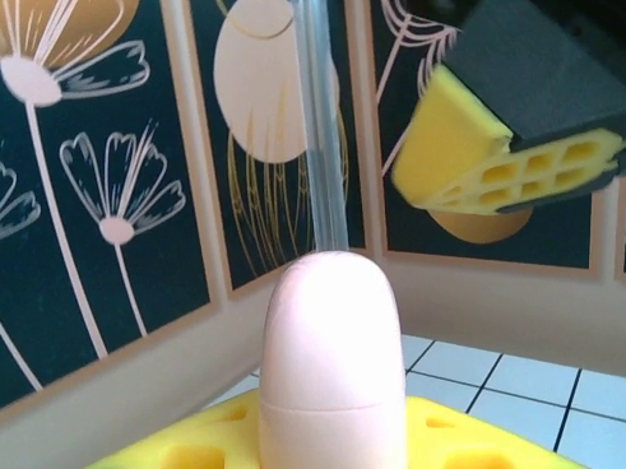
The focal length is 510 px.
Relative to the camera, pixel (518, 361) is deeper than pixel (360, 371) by 60 cm.
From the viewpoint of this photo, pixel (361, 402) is 6 cm away.
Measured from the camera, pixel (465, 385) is 63 cm away.
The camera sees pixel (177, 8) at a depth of 62 cm.
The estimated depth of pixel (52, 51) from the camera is 50 cm.
